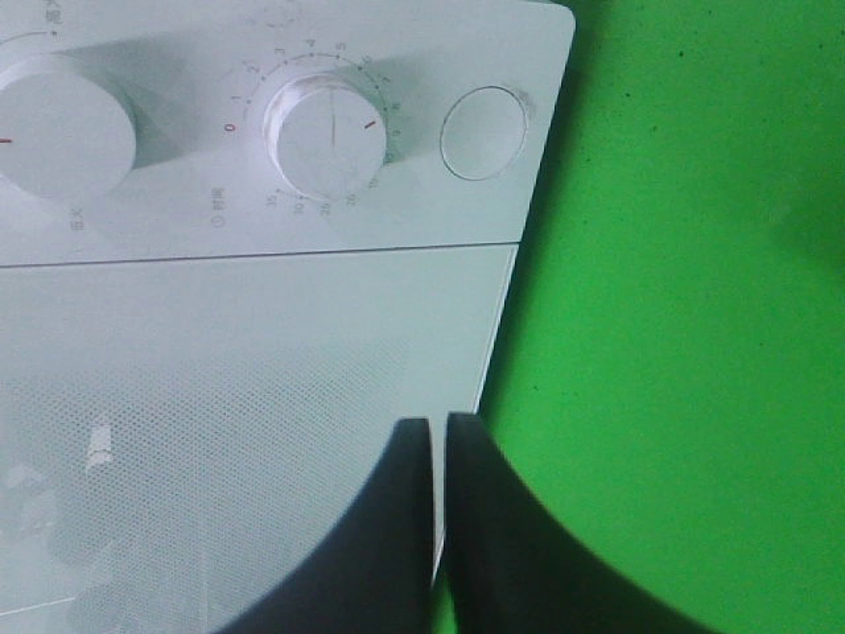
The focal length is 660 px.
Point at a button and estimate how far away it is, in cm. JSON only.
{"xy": [483, 131], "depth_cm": 23.7}
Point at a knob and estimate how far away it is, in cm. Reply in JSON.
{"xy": [328, 128], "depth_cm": 20.0}
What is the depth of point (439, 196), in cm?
24.5
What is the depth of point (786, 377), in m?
0.180
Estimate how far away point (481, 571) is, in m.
0.081
